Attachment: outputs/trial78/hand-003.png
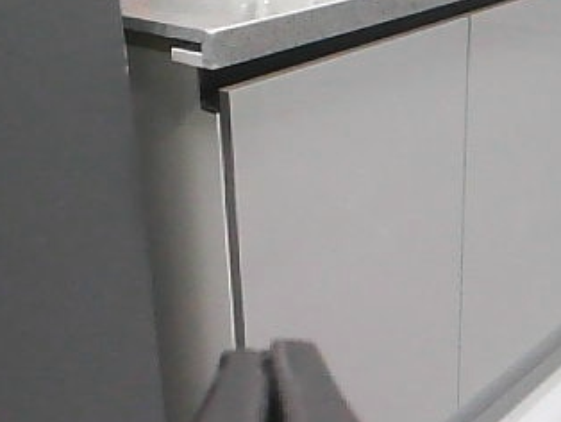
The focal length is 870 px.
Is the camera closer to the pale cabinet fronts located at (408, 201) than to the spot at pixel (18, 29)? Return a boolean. false
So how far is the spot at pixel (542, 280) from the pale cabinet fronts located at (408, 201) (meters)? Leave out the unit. 0.525
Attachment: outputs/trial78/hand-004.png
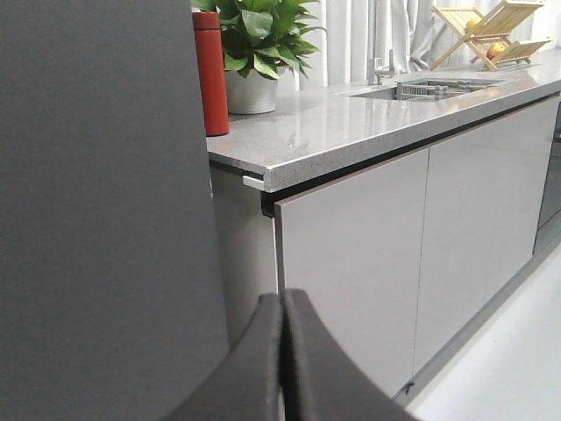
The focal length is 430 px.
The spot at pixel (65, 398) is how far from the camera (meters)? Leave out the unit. 0.534
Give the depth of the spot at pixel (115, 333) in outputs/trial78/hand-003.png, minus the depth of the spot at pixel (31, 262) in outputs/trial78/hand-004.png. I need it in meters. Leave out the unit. 0.406
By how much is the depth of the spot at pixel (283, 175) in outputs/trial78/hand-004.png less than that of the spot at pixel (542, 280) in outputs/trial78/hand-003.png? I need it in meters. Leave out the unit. 0.945
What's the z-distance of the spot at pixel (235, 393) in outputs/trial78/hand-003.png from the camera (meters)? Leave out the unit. 0.100
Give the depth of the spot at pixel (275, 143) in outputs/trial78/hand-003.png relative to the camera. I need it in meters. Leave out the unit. 1.022
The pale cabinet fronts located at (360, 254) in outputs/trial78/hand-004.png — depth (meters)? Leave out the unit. 0.933
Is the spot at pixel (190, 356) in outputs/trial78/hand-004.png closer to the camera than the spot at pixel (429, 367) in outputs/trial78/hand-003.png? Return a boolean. true
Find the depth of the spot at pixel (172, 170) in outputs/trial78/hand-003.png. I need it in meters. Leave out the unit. 1.004
